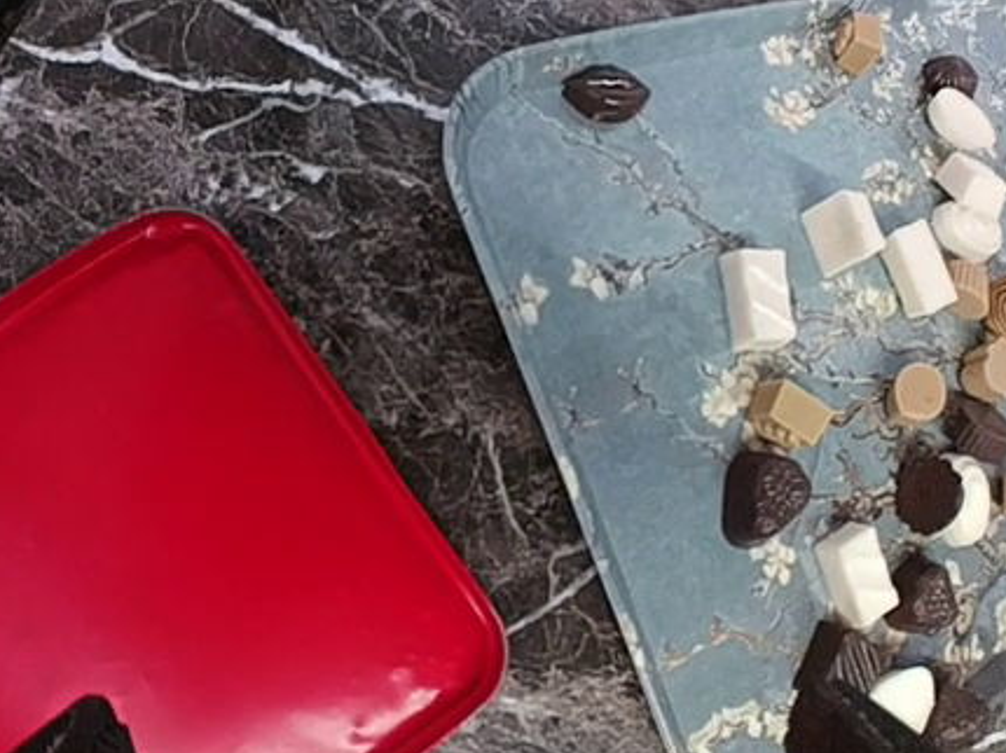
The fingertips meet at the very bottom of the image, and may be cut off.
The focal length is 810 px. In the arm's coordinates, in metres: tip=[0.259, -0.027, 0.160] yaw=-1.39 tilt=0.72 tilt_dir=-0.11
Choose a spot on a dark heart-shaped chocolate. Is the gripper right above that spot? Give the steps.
Dark heart-shaped chocolate: pixel (922, 583)
Spot straight below the gripper: (348, 625)
Offset right in the image ≈ 0.207 m
Offset up in the image ≈ -0.003 m
Image right, in the arm's axes = (cos(yaw), sin(yaw)) = (cos(-1.39), sin(-1.39)) = (0.180, -0.984)
Image up, in the arm's axes = (-sin(yaw), cos(yaw)) = (0.984, 0.180)
Move = offset right · image right + offset up · image up = 0.207 · (0.180, -0.984) + (-0.003) · (0.984, 0.180) = (0.034, -0.204) m
Goal = tip + move = (0.259, -0.027) + (0.034, -0.204) = (0.293, -0.231) m
Distance to move = √(0.034² + (-0.204)²) = 0.207 m
Lined up (within 0.02 m)? 0.207 ≥ 0.02, so no
